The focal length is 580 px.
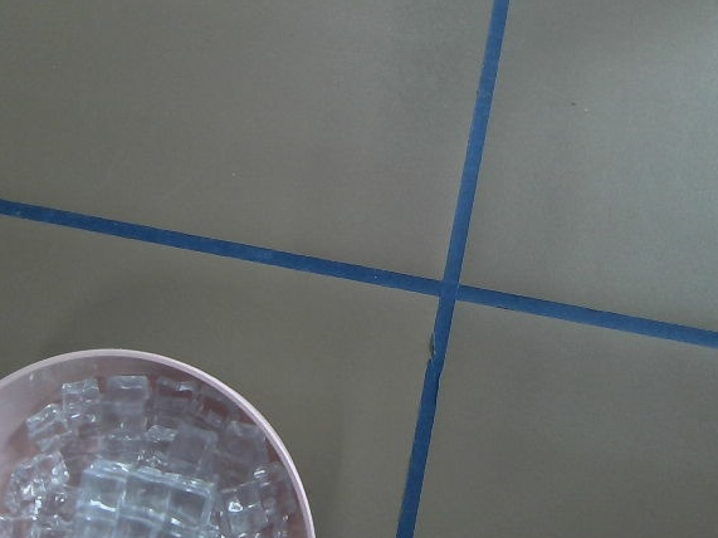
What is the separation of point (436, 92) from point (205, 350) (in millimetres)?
226

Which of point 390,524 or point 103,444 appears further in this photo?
point 390,524

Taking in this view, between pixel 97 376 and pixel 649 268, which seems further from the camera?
pixel 649 268

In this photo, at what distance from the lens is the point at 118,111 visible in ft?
1.283

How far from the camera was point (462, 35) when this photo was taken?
0.387m

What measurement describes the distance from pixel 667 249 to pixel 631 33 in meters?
0.144

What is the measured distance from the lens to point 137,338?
1.228ft

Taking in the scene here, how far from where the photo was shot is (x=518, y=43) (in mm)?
385

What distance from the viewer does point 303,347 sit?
1.213 feet

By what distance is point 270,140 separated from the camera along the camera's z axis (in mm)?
385

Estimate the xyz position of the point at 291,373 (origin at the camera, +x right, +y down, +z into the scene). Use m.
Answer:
(-0.043, 0.067, 0.368)

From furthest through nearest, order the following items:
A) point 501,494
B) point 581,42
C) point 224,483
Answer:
point 581,42, point 501,494, point 224,483

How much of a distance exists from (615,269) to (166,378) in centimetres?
28.0

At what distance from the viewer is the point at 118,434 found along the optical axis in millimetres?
320

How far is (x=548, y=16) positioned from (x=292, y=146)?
0.191 m

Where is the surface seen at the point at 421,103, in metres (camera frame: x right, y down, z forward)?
(0.041, -0.109, 0.383)

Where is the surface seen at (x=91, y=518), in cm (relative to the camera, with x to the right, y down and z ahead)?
(-14.3, 13.3, 30.9)

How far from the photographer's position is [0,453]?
0.315m

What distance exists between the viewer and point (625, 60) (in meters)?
0.381

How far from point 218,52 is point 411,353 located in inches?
9.43

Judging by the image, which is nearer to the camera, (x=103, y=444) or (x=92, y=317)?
(x=103, y=444)

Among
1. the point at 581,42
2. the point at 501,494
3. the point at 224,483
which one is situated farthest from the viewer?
the point at 581,42

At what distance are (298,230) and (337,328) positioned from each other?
0.069 m
